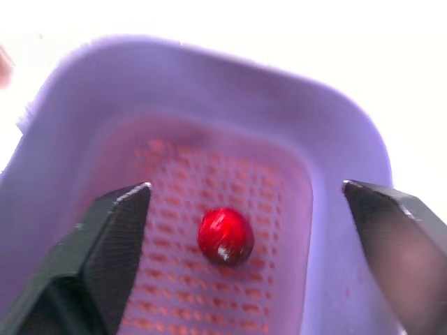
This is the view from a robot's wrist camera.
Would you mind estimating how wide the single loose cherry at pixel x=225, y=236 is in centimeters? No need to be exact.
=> 3 cm
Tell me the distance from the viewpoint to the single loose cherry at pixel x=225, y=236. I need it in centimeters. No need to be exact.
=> 14 cm
